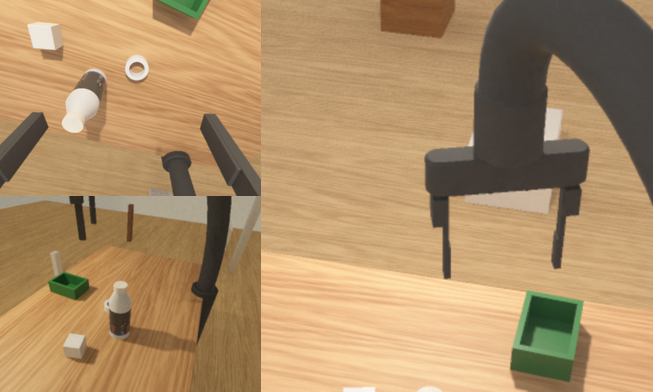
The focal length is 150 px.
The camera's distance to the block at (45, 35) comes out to 26.9 centimeters.
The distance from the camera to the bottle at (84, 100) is 24.3 centimeters.
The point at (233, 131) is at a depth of 42.5 centimeters.
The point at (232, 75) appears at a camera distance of 33.6 centimeters.
